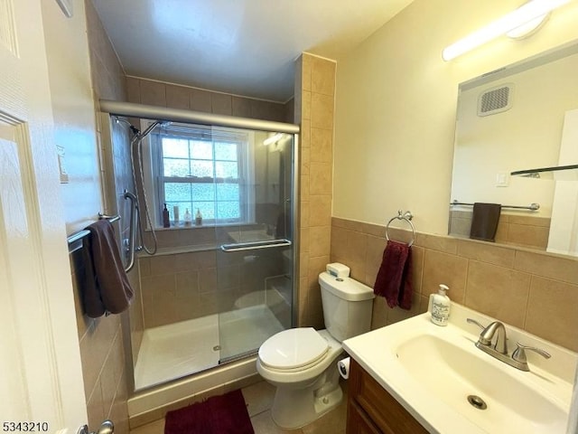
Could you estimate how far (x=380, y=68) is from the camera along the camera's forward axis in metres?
1.43

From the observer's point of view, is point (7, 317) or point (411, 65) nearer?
point (7, 317)

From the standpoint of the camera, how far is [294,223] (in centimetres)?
186

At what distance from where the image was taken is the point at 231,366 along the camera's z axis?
1.73 m

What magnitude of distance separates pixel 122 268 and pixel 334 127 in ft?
5.28

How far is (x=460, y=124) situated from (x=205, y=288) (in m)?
2.39

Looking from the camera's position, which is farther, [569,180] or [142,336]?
[142,336]

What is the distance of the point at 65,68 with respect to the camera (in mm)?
853

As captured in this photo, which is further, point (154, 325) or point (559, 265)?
point (154, 325)

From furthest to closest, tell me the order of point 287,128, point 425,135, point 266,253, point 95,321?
1. point 266,253
2. point 287,128
3. point 425,135
4. point 95,321

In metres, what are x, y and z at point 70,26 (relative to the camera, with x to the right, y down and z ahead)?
(-0.85, -0.74, 0.93)

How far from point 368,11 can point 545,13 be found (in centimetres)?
78

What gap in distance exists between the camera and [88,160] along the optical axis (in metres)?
1.05

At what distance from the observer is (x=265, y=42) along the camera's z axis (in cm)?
152

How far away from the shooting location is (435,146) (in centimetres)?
117

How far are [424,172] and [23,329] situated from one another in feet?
4.80

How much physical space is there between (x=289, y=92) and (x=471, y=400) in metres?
2.47

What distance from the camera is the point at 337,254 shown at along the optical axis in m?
1.85

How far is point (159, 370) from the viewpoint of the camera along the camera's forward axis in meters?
1.76

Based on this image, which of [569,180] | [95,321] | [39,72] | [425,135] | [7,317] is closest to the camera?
[7,317]

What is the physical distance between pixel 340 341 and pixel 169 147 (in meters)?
2.24

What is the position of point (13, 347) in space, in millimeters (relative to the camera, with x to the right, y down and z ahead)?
(-424, 201, 366)

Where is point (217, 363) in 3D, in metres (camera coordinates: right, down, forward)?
(-0.54, 1.10, 1.78)
